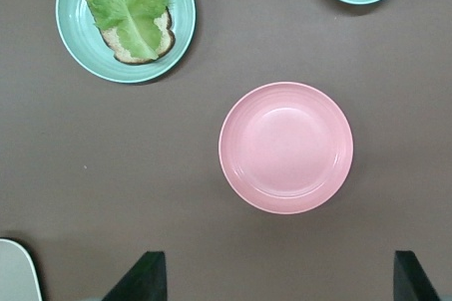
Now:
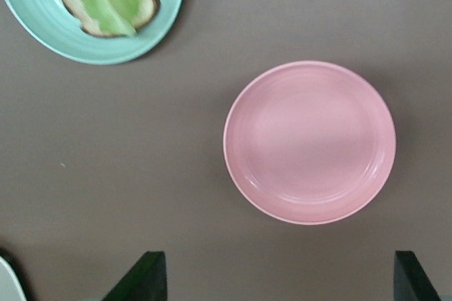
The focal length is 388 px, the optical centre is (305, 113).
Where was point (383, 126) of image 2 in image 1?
[343, 131]
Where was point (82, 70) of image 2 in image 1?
[110, 89]
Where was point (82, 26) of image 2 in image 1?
[114, 55]
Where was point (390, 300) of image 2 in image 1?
[356, 285]
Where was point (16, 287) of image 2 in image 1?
[33, 276]
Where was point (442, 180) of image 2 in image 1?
[393, 178]
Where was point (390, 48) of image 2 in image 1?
[347, 73]
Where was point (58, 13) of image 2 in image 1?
[97, 45]
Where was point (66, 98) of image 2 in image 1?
[95, 111]
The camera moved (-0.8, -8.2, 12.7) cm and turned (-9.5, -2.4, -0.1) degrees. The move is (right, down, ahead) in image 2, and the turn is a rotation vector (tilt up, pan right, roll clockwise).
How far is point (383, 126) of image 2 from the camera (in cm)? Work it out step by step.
Match in image 1: (343, 131)
Lens distortion: small
Corrected for the turn = (343, 131) rotated by (9.5, 2.4, 0.1) degrees = (360, 66)
Parallax in y = 66 - 126 = -60 px
Pixels from centre = 66 - 113 = -47 px
Depth = (focal length * move down - pixels from centre * move ahead) / parallax = (388 * (-8.2) - (-47) * 12.7) / (-60) = (-3181.6 - (-596.9)) / (-60) = -2584.7 / (-60) = 43.1 cm
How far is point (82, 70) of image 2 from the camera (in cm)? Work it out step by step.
Match in image 1: (110, 89)
Lens distortion: small
Corrected for the turn = (110, 89) rotated by (9.5, 2.4, 0.1) degrees = (126, 24)
Parallax in y = 24 - 70 = -46 px
Pixels from centre = 24 - 113 = -89 px
Depth = (focal length * move down - pixels from centre * move ahead) / parallax = (388 * (-8.2) - (-89) * 12.7) / (-46) = (-3181.6 - (-1130.3)) / (-46) = -2051.3 / (-46) = 44.6 cm
